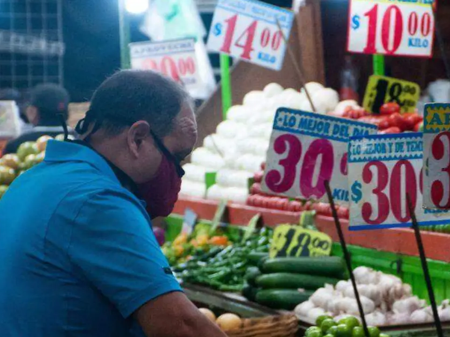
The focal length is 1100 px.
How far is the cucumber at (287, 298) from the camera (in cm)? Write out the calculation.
Edges: (254, 297), (308, 299)
Real size ~ 32.7 cm
Size in pixels = sqrt((308 - 254)**2 + (299 - 297)**2) = 54 px
Distance from the camera = focal length * real size / size in pixels = 1100 * 32.7 / 54 = 666.1 cm
